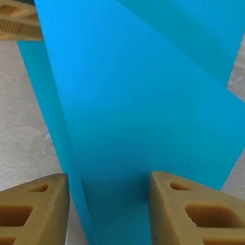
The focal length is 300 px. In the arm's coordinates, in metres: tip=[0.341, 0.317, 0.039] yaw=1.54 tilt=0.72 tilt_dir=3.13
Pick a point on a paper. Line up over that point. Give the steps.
Paper: pixel (155, 73)
Spot straight below the gripper: (109, 186)
Gap right in the picture ≈ 0.014 m
Gap up in the picture ≈ 0.033 m
Picture right, in the arm's axes = (cos(yaw), sin(yaw)) = (cos(1.54), sin(1.54)) = (0.031, 1.000)
Picture up, in the arm's axes = (-sin(yaw), cos(yaw)) = (-1.000, 0.031)
Move = gap right × picture right + gap up × picture up = 0.014 × (0.031, 1.000) + 0.033 × (-1.000, 0.031) = (-0.033, 0.015) m
New position = tip + move = (0.341, 0.317) + (-0.033, 0.015) = (0.308, 0.332) m
Length of the move = √((-0.033)² + 0.015²) = 0.036 m
Lined up before moving (within 0.02 m)? 0.036 ≥ 0.02, so no
